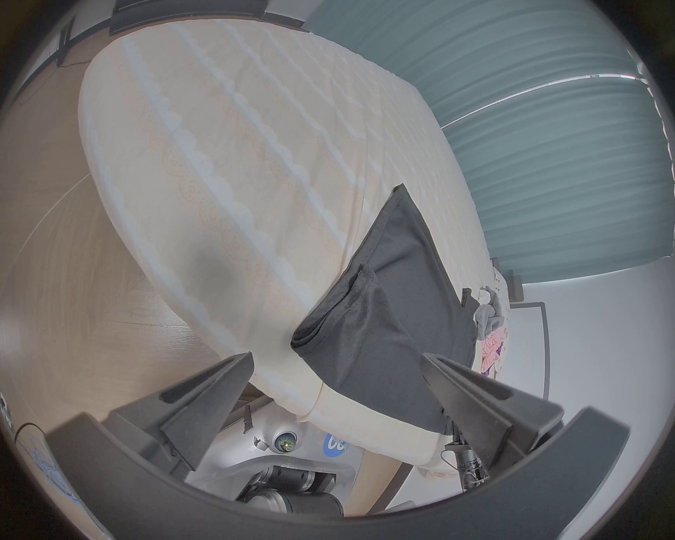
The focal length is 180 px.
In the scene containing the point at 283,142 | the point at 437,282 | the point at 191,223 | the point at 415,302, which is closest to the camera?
the point at 191,223

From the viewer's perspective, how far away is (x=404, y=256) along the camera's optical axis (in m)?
0.28

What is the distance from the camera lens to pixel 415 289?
29.5 cm

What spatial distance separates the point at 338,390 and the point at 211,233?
18.7 cm

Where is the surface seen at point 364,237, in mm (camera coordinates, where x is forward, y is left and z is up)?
(230, -34, 42)

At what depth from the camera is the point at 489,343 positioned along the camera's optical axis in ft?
2.25

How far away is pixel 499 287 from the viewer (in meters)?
1.18

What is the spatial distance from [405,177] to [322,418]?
433mm

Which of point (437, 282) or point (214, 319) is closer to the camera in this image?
point (214, 319)

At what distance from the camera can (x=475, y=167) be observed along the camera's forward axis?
1.14 meters

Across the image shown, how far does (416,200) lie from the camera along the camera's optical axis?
353 mm

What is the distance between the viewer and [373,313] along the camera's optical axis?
20.8 centimetres

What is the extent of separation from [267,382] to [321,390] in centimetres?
5.7

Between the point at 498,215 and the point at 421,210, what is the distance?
5.207 ft

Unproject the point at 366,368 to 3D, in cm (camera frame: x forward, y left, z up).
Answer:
(19.6, -3.4, -11.5)

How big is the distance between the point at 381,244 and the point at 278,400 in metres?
0.23

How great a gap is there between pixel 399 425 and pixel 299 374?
0.760 feet

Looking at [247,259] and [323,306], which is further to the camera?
[323,306]

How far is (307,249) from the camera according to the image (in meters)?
0.17

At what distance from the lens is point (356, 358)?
189 mm

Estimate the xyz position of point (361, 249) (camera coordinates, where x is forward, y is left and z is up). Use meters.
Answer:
(0.221, -0.030, 0.026)

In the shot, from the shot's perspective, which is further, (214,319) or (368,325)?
(368,325)

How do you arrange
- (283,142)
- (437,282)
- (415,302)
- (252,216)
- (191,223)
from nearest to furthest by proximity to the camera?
(191,223) < (252,216) < (283,142) < (415,302) < (437,282)
